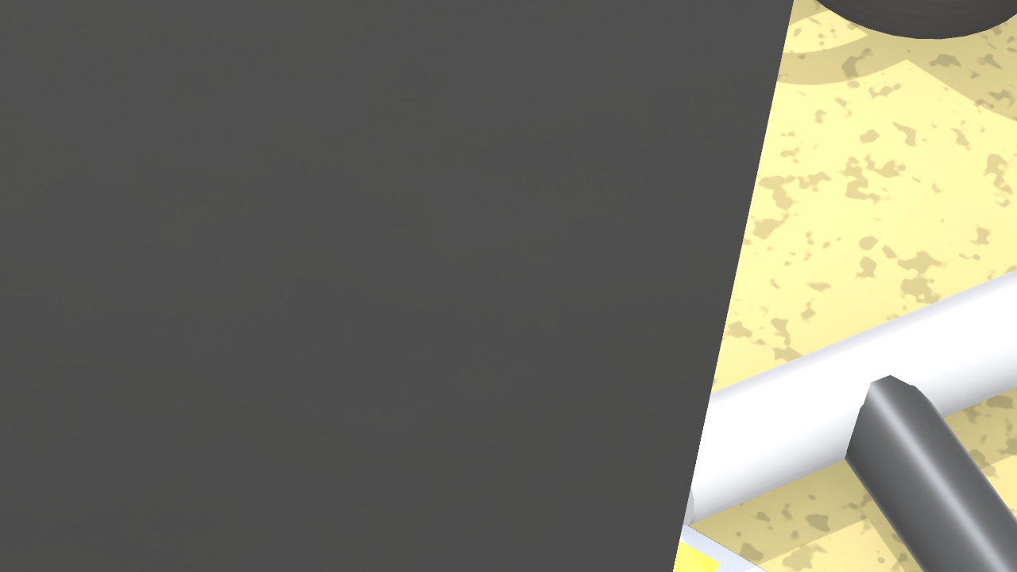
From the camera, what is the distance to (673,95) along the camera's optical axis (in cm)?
43.8

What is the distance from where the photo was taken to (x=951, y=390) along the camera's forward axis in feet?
2.31

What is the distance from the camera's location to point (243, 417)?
1.648ft

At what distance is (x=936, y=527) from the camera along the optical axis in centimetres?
67.7

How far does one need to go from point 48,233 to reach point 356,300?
5.1 centimetres

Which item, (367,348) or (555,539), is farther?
(555,539)

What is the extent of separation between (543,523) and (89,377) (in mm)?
91

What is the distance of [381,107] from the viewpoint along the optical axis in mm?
438

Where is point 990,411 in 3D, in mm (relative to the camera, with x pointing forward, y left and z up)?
(725, -120, -31)

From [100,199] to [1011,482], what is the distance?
32.5 centimetres

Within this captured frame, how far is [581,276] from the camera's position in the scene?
47.3 cm

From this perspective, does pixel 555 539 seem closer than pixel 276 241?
No

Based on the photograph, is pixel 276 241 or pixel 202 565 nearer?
pixel 276 241

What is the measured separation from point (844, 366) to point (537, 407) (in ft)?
0.69

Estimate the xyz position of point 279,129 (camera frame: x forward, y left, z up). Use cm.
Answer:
(44.1, 3.5, 2.4)

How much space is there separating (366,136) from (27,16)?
0.06m

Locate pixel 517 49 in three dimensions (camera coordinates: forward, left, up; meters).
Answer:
(0.428, -0.001, 0.035)

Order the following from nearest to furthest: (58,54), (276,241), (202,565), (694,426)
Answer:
(58,54), (276,241), (694,426), (202,565)

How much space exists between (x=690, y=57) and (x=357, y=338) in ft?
0.28

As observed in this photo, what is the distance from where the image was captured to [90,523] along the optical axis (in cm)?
52.8

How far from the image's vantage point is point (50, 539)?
53.2cm

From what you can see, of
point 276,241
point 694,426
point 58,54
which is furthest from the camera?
point 694,426

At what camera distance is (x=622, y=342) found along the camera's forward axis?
48.8cm
